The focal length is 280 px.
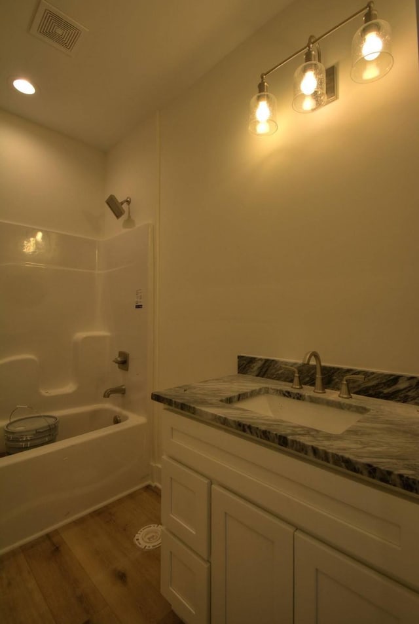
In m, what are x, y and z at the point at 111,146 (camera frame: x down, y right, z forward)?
(-1.49, -0.88, 2.52)

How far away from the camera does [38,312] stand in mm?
2166

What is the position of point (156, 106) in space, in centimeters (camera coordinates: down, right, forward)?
(-148, -38, 201)

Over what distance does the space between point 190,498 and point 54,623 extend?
760 millimetres

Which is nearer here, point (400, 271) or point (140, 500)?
point (400, 271)

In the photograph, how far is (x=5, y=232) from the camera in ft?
6.65

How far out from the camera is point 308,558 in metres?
0.62

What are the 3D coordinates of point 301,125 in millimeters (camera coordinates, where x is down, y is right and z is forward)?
(-834, 411, 1250)

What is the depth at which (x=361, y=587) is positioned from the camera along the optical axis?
0.55 meters

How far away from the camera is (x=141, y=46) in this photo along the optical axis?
156cm

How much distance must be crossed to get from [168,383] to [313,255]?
123 cm

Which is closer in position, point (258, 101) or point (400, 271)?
point (400, 271)

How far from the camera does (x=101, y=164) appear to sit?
8.51ft

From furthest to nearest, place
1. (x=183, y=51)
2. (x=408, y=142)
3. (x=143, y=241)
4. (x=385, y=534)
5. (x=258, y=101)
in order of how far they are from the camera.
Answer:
(x=143, y=241)
(x=183, y=51)
(x=258, y=101)
(x=408, y=142)
(x=385, y=534)

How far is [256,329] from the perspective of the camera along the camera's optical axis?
55.1 inches

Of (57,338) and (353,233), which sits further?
(57,338)

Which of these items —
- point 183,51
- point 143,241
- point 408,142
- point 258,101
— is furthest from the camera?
point 143,241

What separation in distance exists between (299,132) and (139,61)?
1135 millimetres

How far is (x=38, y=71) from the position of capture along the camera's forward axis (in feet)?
5.65

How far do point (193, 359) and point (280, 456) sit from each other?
106 cm

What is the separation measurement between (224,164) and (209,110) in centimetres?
39

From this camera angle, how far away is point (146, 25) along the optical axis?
1.44 m

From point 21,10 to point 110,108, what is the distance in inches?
27.6
